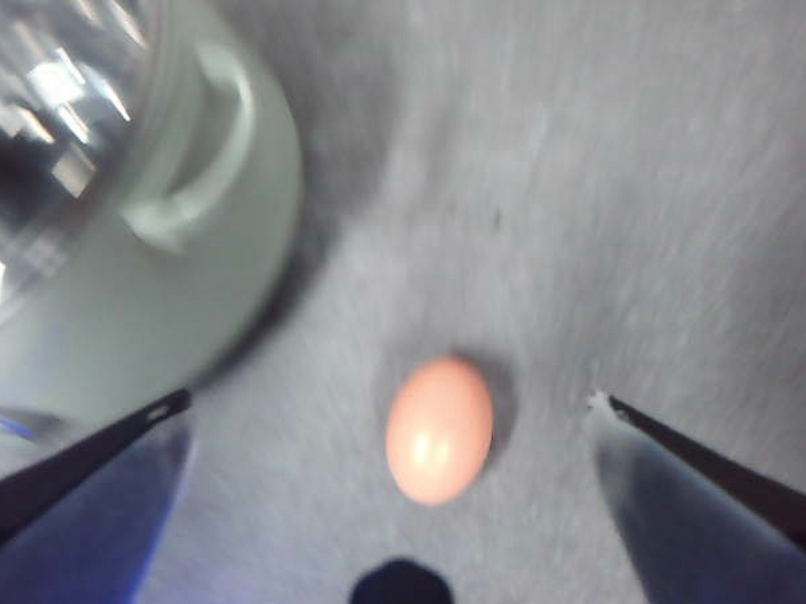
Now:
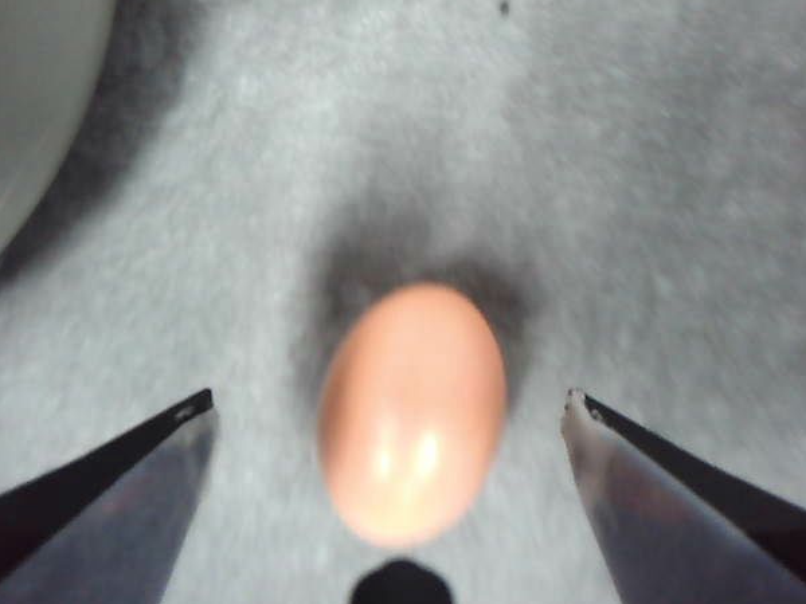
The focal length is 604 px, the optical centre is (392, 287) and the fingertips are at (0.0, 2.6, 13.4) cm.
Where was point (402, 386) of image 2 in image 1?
[432, 412]
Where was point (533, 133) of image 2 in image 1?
[514, 284]
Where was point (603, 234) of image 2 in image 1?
[557, 336]
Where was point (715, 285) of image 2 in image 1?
[625, 363]
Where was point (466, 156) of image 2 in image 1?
[477, 297]
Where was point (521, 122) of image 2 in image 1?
[507, 279]
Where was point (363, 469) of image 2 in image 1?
[410, 465]
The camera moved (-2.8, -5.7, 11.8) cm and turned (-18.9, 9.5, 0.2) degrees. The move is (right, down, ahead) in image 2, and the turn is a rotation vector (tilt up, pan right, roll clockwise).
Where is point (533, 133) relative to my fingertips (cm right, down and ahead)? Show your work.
Match in image 1: (514, 284)
Lens distortion: small
With the camera's turn undone = (514, 284) rotated by (18.9, -9.5, -0.2) degrees = (415, 78)
Parallax in x = 415 - 533 = -118 px
Pixels from centre = 415 - 392 = 23 px
Depth = (focal length * move right - pixels from centre * move ahead) / parallax = (604 * (-2.8) - 23 * 11.8) / (-118) = (-1691.2 - 271.4) / (-118) = -1962.6 / (-118) = 16.6 cm
Right of the camera = (x - centre x) * depth / focal length = (533 - 392) * 16.6 / 604 = 3.9 cm
Down from the camera = (y - centre y) * depth / focal length = (133 - 287) * 16.6 / 604 = -4.2 cm
Offset = (right, down, depth) - fingertips = (3.9, -4.2, 16.6) - (0.0, 2.6, 13.4) = (3.9, -6.8, 3.2) cm
Between the fingers? no
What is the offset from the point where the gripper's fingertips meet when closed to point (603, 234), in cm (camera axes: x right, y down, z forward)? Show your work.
Match in image 1: (557, 336)
Lens distortion: small
With the camera's turn undone = (557, 336) rotated by (18.9, -9.5, -0.2) degrees = (455, 134)
Parallax in x = 455 - 603 = -148 px
Pixels from centre = 455 - 392 = 63 px
Depth = (focal length * move right - pixels from centre * move ahead) / parallax = (604 * (-2.8) - 63 * 11.8) / (-148) = (-1691.2 - 743.4) / (-148) = -2434.6 / (-148) = 16.4 cm
Right of the camera = (x - centre x) * depth / focal length = (603 - 392) * 16.4 / 604 = 5.7 cm
Down from the camera = (y - centre y) * depth / focal length = (234 - 287) * 16.4 / 604 = -1.4 cm
Offset = (right, down, depth) - fingertips = (5.7, -1.4, 16.4) - (0.0, 2.6, 13.4) = (5.7, -4.0, 3.0) cm
Between the fingers? no
